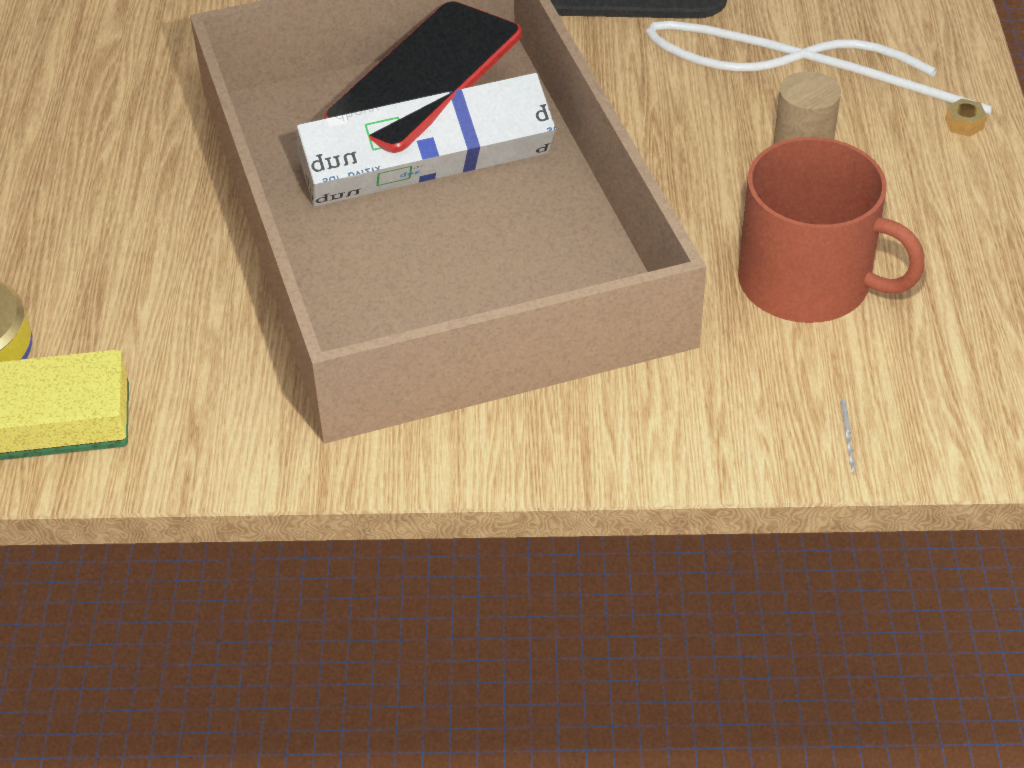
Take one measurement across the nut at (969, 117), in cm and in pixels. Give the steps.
Real span ~ 2.9 cm
Edges: (946, 113), (984, 121)
Span in the image = sqrt((984 - 946)**2 + (121 - 113)**2) = 39 px
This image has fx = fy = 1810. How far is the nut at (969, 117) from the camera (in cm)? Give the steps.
Distance from the camera = focal length * real span / span in the image = 1810 * 2.9 / 39 = 134.6 cm
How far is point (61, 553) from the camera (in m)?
2.208
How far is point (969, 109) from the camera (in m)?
1.364
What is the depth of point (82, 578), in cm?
218.1
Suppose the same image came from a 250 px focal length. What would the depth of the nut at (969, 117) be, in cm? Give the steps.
Distance from the camera = focal length * real span / span in the image = 250 * 2.9 / 39 = 18.6 cm
